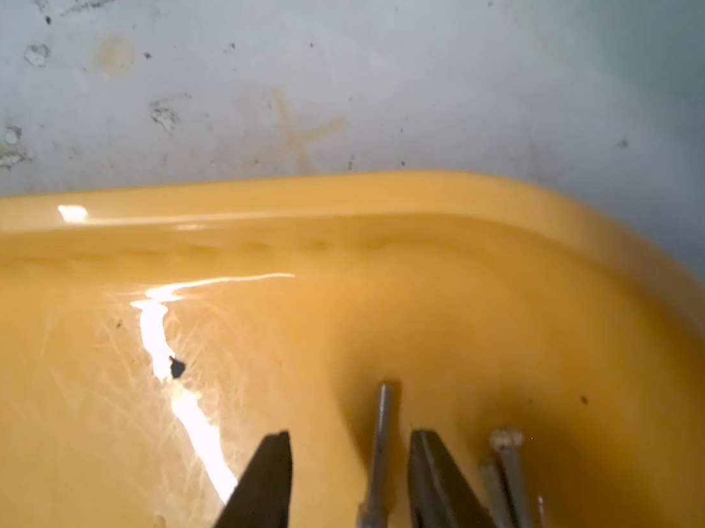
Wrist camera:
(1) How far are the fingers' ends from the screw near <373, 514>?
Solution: 3.7 centimeters
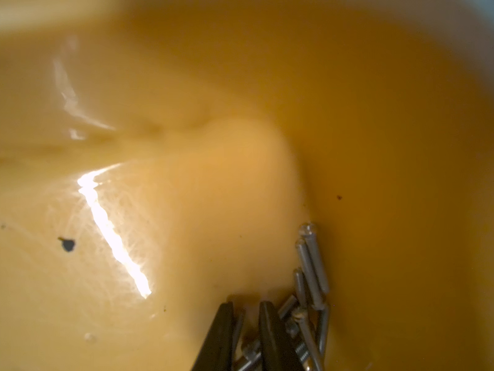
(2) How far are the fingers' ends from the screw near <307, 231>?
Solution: 4.5 centimeters
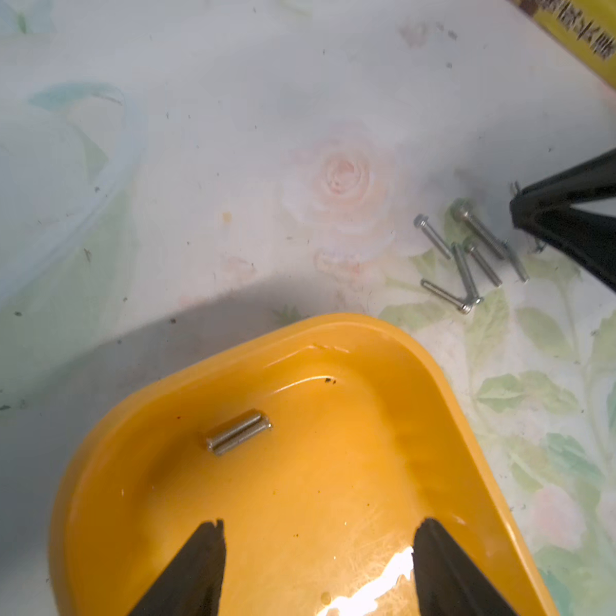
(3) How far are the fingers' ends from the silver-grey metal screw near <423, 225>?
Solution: 20.7 centimeters
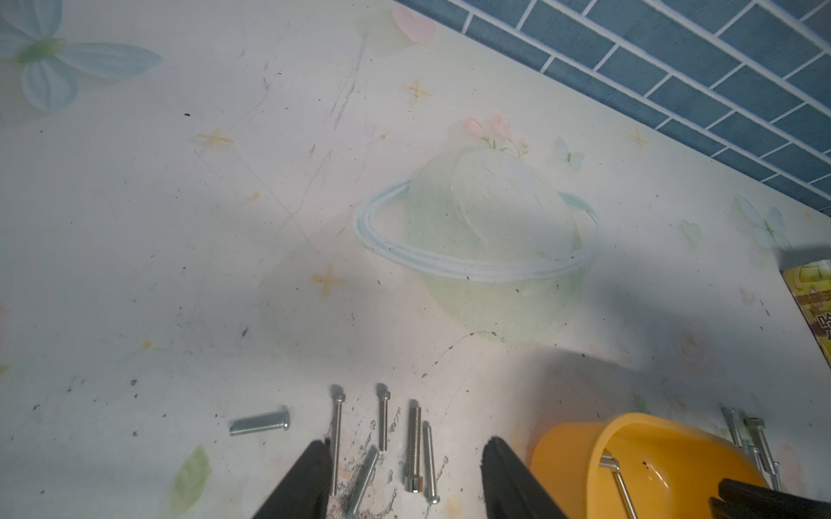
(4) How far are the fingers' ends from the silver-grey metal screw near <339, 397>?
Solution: 10.8 centimeters
